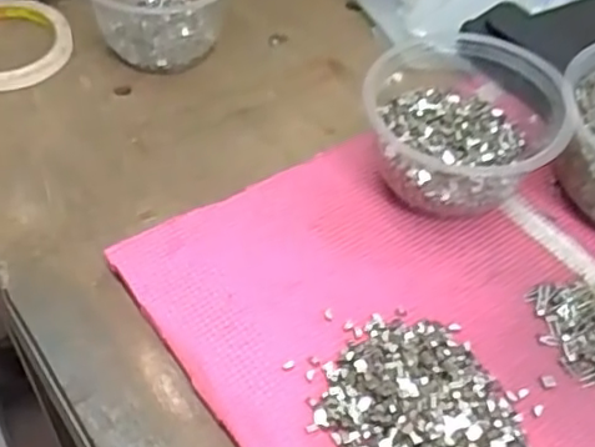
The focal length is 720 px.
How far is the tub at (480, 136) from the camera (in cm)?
43.7
